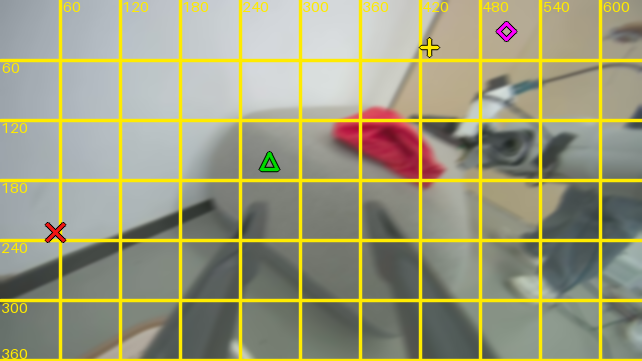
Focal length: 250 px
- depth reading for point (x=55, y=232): 389 mm
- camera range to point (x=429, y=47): 1562 mm
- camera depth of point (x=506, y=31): 1366 mm
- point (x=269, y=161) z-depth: 477 mm
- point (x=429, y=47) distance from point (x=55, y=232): 1879 mm
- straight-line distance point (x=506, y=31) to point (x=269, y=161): 1684 mm
